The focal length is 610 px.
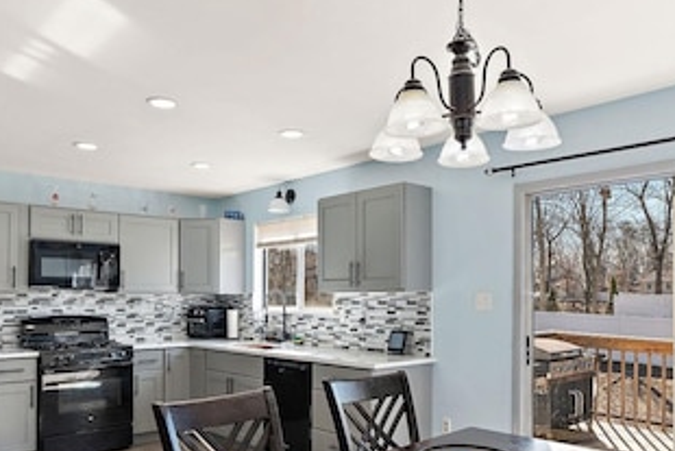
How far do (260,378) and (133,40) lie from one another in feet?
9.28

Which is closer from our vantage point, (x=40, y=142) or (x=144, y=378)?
(x=40, y=142)

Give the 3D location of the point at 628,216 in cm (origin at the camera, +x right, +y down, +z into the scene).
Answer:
(160, -3, 342)

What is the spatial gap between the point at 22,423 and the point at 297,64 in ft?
11.5

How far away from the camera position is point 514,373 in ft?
12.0

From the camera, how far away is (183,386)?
5.48 m

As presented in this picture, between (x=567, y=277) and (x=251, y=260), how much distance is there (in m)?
3.18

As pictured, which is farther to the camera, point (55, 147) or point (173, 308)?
point (173, 308)

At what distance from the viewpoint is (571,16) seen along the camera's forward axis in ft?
8.11

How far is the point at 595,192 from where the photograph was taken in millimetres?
3554

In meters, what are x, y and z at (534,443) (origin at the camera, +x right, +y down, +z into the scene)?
(0.73, 0.81, 2.18)

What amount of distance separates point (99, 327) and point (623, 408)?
417 centimetres

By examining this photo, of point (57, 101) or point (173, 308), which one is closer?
point (57, 101)

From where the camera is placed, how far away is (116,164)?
491 centimetres

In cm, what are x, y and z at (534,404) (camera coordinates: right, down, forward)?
(120, 110, 362)

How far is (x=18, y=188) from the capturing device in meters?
5.23

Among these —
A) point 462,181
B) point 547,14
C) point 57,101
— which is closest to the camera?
point 547,14

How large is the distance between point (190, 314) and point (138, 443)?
135 cm

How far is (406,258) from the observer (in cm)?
408

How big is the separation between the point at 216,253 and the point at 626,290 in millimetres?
3614

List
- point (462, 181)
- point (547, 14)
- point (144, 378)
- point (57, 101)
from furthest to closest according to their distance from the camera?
point (144, 378), point (462, 181), point (57, 101), point (547, 14)

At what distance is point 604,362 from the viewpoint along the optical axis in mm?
3468

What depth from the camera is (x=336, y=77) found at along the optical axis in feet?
10.2
